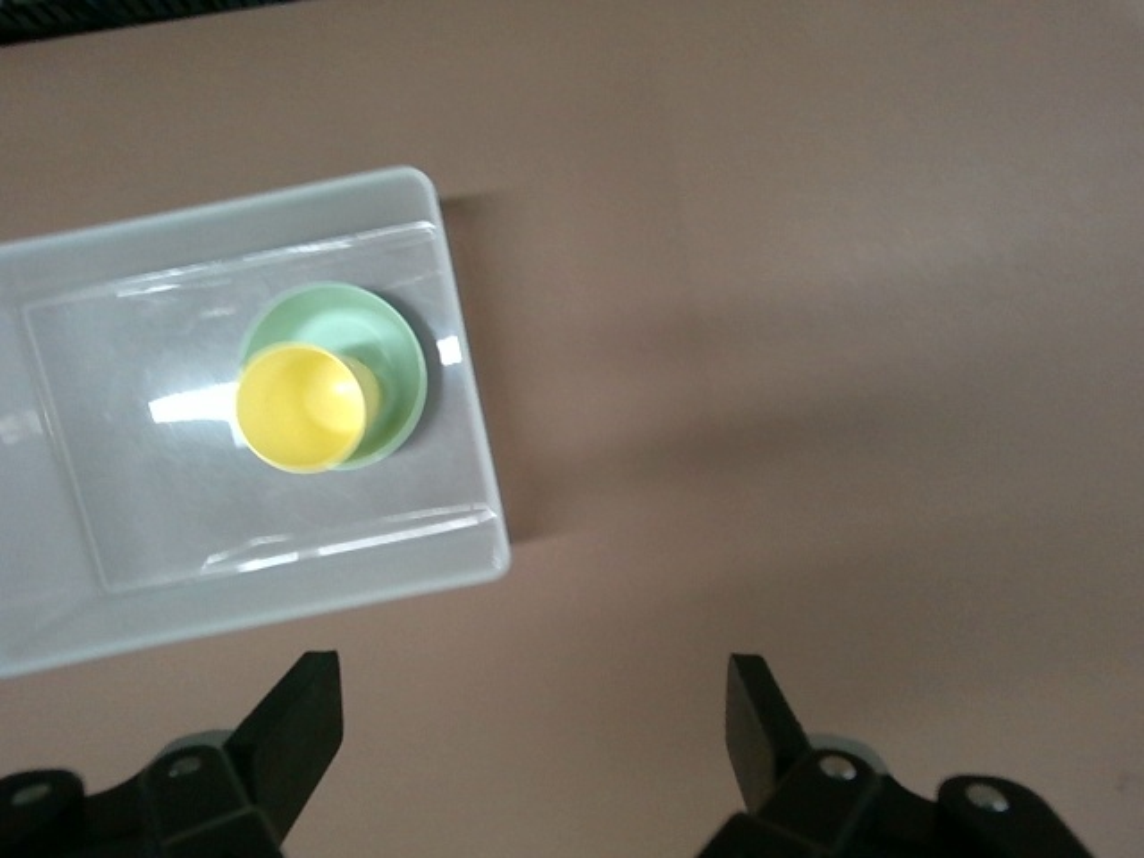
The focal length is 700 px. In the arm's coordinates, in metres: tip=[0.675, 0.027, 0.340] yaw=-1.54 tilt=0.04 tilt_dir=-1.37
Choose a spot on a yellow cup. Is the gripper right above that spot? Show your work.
Yellow cup: at (308, 403)
Where the gripper would land: (543, 484)
Gap right in the image ≈ -0.158 m
Gap up in the image ≈ 0.064 m
Image right, in the arm's axes = (cos(yaw), sin(yaw)) = (cos(-1.54), sin(-1.54)) = (0.031, -1.000)
Image up, in the arm's axes = (-sin(yaw), cos(yaw)) = (1.000, 0.031)
Move = gap right · image right + gap up · image up = -0.158 · (0.031, -1.000) + 0.064 · (1.000, 0.031) = (0.059, 0.160) m
New position = tip + move = (0.675, 0.027) + (0.059, 0.160) = (0.734, 0.187) m
Length of the move = √(0.059² + 0.160²) = 0.171 m
Lined up (within 0.02 m)? 0.171 ≥ 0.02, so no
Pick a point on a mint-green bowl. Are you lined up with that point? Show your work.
Mint-green bowl: at (340, 317)
Where the gripper would land: (543, 484)
Gap right in the image ≈ -0.138 m
Gap up in the image ≈ 0.123 m
Image right, in the arm's axes = (cos(yaw), sin(yaw)) = (cos(-1.54), sin(-1.54)) = (0.031, -1.000)
Image up, in the arm's axes = (-sin(yaw), cos(yaw)) = (1.000, 0.031)
Move = gap right · image right + gap up · image up = -0.138 · (0.031, -1.000) + 0.123 · (1.000, 0.031) = (0.119, 0.142) m
New position = tip + move = (0.675, 0.027) + (0.119, 0.142) = (0.794, 0.169) m
Length of the move = √(0.119² + 0.142²) = 0.185 m
Lined up (within 0.02 m)? 0.185 ≥ 0.02, so no
